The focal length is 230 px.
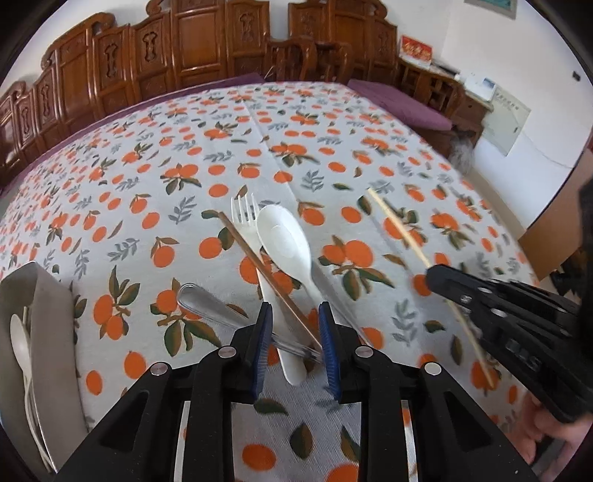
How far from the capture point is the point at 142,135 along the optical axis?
297mm

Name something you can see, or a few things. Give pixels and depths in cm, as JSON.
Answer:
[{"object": "orange-print tablecloth", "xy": [148, 185], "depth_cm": 22.0}, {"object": "brown chopstick", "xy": [271, 282], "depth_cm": 16.4}]

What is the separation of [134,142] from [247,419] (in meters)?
0.42

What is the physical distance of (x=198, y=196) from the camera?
0.699ft

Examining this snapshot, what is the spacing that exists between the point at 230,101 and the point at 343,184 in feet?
1.07

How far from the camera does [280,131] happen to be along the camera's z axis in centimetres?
29.8

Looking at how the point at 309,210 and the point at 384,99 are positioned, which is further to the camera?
the point at 384,99

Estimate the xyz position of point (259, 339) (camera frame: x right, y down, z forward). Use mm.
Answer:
(-16, 37, 91)

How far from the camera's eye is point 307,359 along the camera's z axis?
0.14 metres

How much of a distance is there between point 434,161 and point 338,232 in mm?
256

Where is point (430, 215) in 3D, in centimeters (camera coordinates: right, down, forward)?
(15.4, -4.2, 22.7)

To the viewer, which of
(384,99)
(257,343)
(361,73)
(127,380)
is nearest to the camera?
(257,343)

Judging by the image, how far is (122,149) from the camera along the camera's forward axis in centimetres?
27.2

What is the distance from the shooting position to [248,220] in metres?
0.20

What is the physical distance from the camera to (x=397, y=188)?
0.25 metres

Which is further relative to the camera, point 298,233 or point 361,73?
point 361,73

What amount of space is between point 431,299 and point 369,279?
0.06 metres

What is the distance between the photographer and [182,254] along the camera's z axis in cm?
17.4
